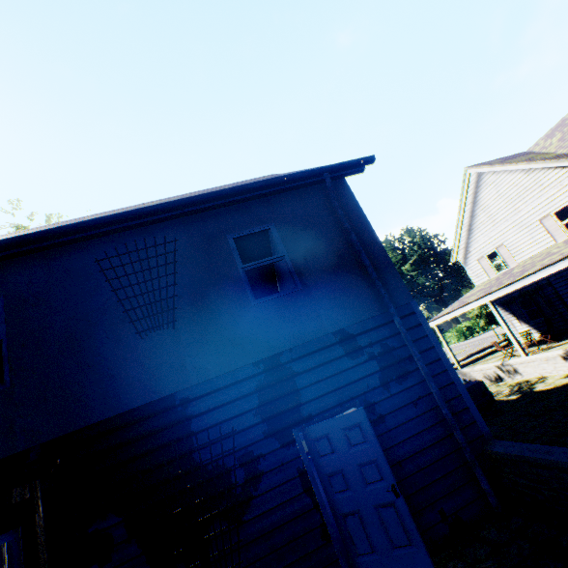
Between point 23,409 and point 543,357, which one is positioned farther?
point 543,357

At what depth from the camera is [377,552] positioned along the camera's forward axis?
4464 mm

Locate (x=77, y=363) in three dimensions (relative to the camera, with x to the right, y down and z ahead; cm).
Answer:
(-337, 130, 505)

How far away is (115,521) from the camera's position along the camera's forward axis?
173 inches

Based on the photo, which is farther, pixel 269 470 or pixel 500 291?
pixel 500 291

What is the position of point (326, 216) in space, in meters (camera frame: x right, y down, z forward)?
(0.95, -1.49, 6.80)

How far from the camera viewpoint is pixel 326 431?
498 cm

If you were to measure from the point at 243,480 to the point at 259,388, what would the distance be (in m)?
1.32

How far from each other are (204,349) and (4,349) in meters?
3.15

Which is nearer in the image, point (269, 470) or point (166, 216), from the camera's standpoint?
point (269, 470)

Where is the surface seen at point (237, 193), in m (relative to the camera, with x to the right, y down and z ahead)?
(-0.96, -1.86, 6.28)

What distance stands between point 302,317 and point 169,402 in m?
2.68

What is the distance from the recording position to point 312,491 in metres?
4.83

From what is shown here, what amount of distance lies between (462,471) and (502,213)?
19.2m

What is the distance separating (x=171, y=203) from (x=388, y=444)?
5799 mm

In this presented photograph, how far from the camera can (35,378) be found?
4.90 meters

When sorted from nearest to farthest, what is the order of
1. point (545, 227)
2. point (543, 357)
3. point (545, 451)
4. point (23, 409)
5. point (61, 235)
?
1. point (545, 451)
2. point (23, 409)
3. point (61, 235)
4. point (543, 357)
5. point (545, 227)

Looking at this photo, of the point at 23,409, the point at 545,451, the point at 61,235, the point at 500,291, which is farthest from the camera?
the point at 500,291

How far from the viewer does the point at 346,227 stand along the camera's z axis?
21.7 feet

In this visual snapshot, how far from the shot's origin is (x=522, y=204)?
18.1 m

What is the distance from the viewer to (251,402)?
204 inches

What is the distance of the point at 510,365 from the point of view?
47.6 ft

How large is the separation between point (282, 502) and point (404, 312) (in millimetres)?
3903
